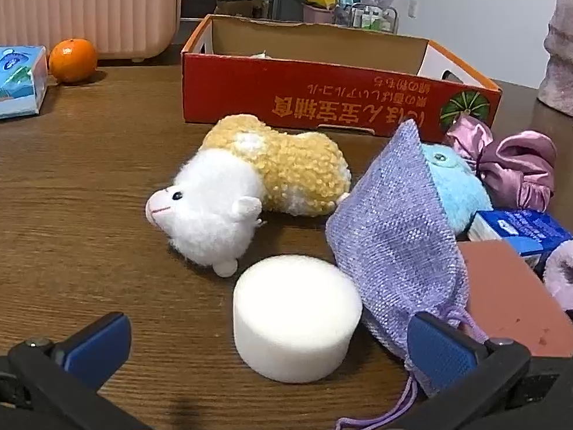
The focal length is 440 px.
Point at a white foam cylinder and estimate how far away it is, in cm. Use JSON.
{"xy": [297, 317], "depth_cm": 18.7}
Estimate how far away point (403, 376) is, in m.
0.20
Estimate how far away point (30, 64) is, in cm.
39.5
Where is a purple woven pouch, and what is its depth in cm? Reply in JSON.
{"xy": [396, 244], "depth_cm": 19.7}
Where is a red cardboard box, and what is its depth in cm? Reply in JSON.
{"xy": [331, 88], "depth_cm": 39.9}
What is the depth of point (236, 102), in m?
0.41
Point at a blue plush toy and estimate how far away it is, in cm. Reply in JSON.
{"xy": [455, 182], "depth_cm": 29.9}
